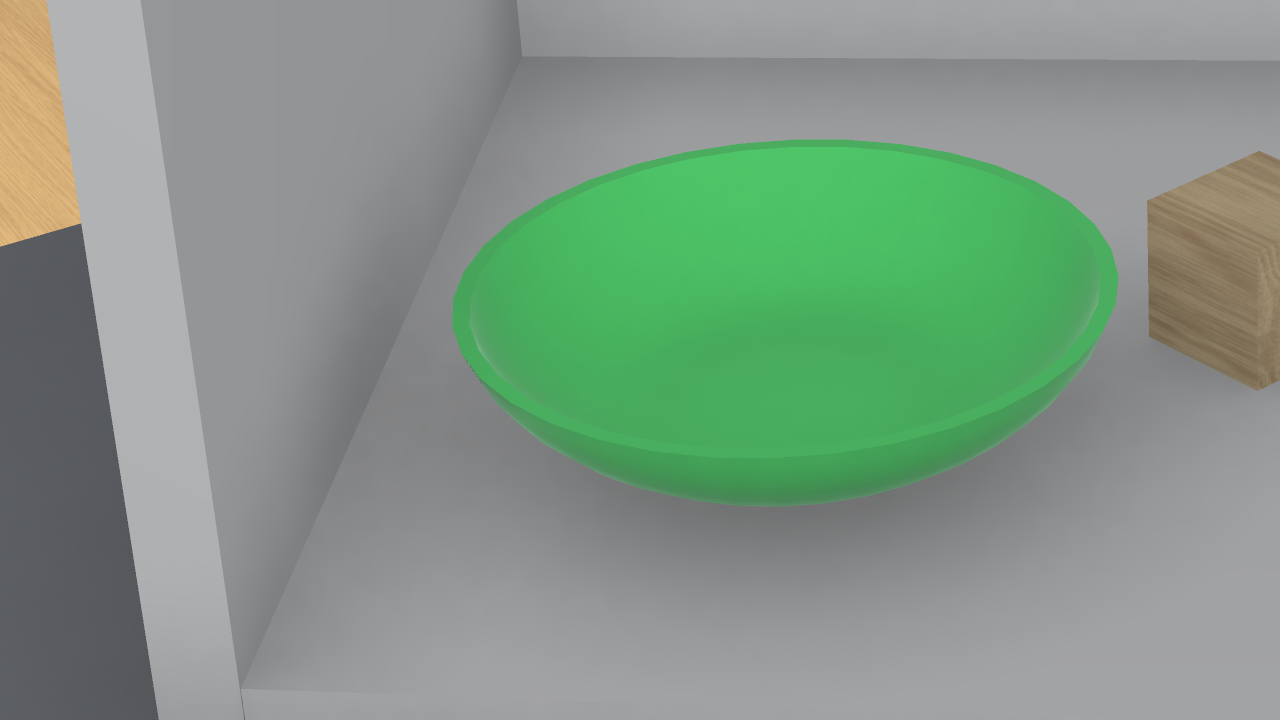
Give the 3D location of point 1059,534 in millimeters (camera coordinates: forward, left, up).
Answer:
(683, -70, -29)

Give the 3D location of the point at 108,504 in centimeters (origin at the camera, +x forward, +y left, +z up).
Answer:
(74.2, 9.6, -2.6)

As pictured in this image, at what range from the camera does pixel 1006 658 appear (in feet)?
2.138

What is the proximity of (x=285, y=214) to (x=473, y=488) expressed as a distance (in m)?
0.062

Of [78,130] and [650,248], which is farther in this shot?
[650,248]

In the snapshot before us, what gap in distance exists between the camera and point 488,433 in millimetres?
726

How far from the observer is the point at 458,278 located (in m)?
0.777

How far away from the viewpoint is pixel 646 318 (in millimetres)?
745

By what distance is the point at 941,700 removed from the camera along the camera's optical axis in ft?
2.109

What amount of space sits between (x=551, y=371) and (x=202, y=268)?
0.105m

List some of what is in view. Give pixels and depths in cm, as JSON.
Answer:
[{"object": "bowl", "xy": [786, 317], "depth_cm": 74.6}]

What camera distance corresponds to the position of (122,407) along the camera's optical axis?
63.6 centimetres

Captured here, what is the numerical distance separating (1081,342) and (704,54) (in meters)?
0.190

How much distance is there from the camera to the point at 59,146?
2862 mm

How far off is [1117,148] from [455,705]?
21.7 centimetres

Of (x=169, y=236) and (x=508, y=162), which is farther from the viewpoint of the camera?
(x=508, y=162)

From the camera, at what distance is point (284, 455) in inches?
26.90

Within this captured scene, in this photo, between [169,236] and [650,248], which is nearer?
[169,236]
